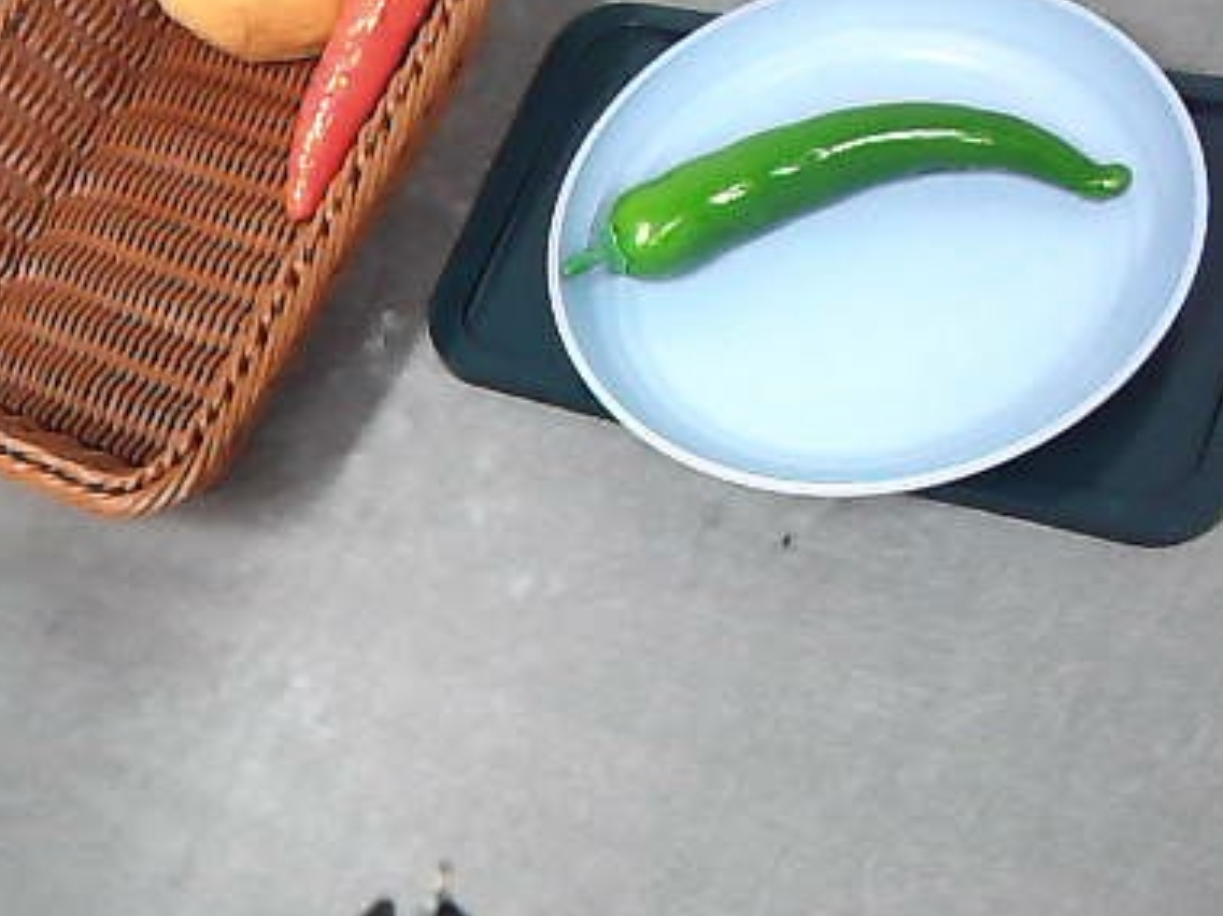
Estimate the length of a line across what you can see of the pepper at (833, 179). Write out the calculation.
Actual size ≈ 14.4 cm
Opposite edges: (603, 221), (1060, 138)
Size in pixels = √((1060 - 603)² + (221 - 138)²) = 464 px
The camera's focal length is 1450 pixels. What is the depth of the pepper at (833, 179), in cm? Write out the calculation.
Distance from the camera = focal length · actual size / size in pixels = 1450 · 14.4 / 464 = 45.0 cm
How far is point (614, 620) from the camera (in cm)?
47.3
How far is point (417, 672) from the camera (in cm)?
48.7
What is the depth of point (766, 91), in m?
0.50
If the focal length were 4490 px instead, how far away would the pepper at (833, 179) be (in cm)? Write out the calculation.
Distance from the camera = focal length · actual size / size in pixels = 4490 · 14.4 / 464 = 139.3 cm
